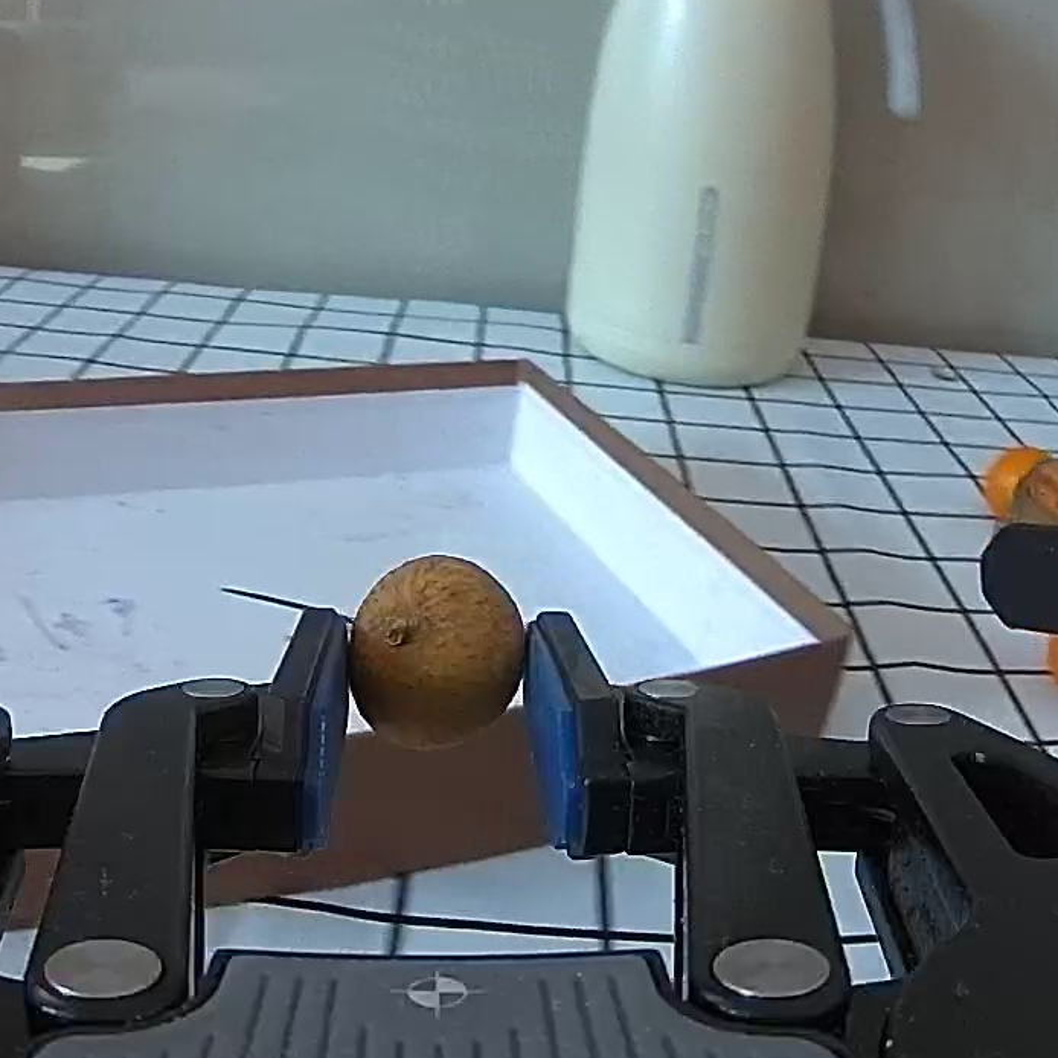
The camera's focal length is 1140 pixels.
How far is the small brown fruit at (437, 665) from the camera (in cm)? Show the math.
True span ~ 2.5 cm
Edges: (437, 557), (437, 747)
Span in the image = 747 - 557 = 190 px
Depth = focal length * true span / span in the image = 1140 * 2.5 / 190 = 15.0 cm
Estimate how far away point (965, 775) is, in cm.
8.5
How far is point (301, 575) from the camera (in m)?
0.38
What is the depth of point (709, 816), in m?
0.08
